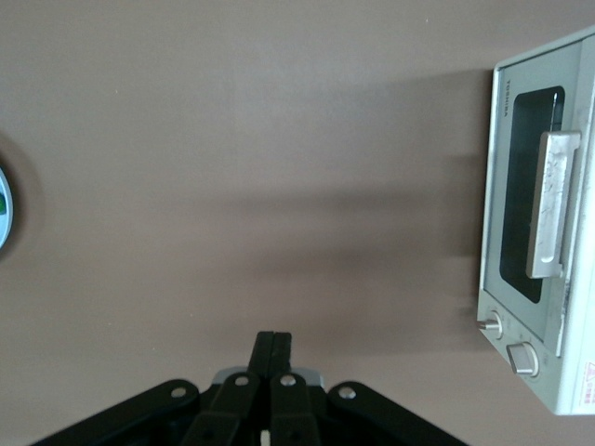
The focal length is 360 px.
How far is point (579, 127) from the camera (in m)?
0.302
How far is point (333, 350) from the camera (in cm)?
56.9
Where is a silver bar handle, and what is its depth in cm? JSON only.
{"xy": [559, 146], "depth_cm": 30.3}
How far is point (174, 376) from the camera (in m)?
0.583
